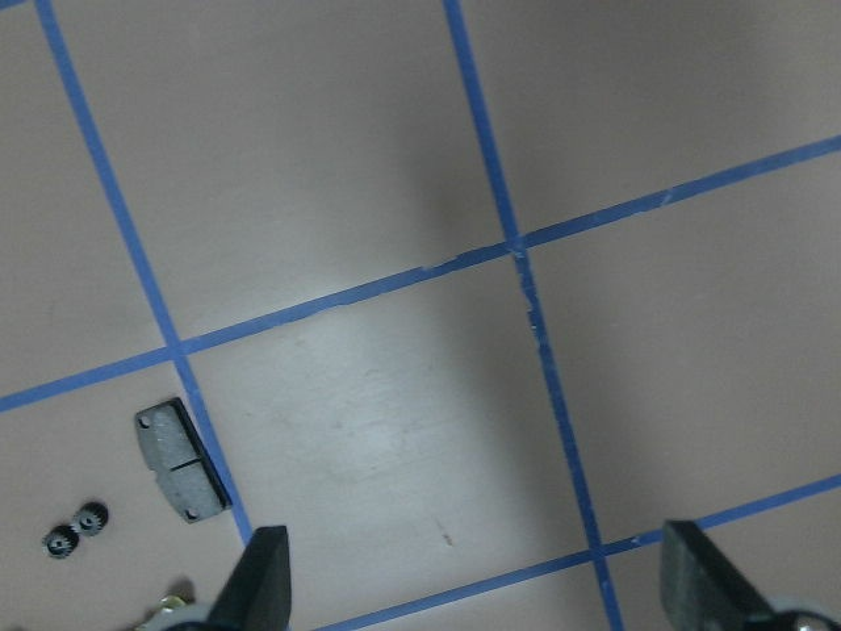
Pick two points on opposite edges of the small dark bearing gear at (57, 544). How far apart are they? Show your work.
Physical size: about 2.4 cm
Opposite edges: (48, 554), (72, 530)
Size in pixels = sqrt((72 - 48)^2 + (554 - 530)^2) = 34 px
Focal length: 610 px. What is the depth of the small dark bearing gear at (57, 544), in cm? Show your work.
Depth = focal length * physical size / size in pixels = 610 * 2.4 / 34 = 43.1 cm
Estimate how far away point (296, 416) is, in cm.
43.1
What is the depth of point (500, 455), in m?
0.44
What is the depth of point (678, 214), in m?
0.41
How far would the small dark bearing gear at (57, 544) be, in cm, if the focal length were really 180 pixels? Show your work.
Depth = focal length * physical size / size in pixels = 180 * 2.4 / 34 = 12.7 cm
